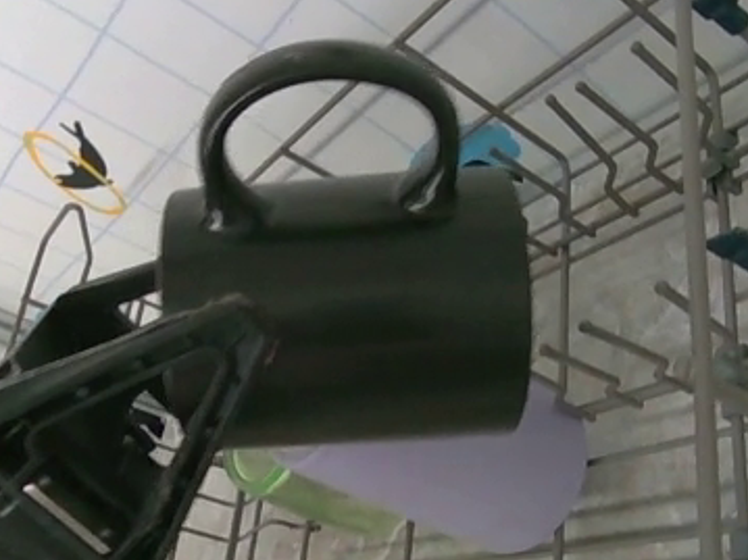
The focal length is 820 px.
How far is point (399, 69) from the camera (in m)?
0.185
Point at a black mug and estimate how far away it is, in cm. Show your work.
Location: (388, 280)
Endpoints: (328, 42), (354, 439)
Size in pixels = sqrt((354 - 328)^2 + (439 - 42)^2) = 398 px
Actual size ≈ 10.3 cm
Depth = focal length * actual size / size in pixels = 820 * 10.3 / 398 = 21.2 cm
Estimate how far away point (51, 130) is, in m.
0.627
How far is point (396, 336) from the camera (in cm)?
21.0
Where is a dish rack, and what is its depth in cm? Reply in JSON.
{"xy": [694, 167], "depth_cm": 21.5}
